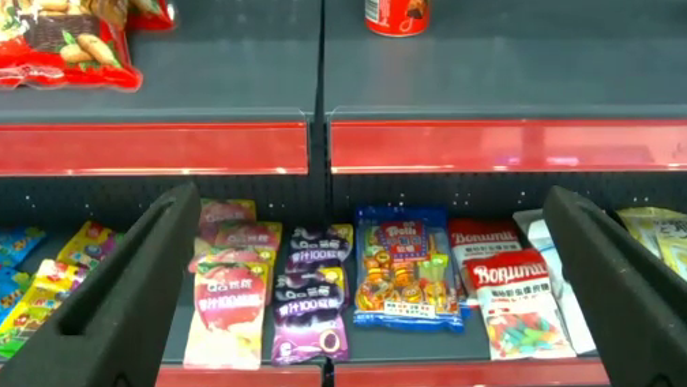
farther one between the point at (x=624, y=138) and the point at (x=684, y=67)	the point at (x=684, y=67)
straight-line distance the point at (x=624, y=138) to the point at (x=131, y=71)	39.7cm
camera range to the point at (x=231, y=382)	60.8cm
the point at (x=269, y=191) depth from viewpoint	78.0cm
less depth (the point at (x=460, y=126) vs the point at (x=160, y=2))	the point at (x=460, y=126)
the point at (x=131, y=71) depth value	38.0cm
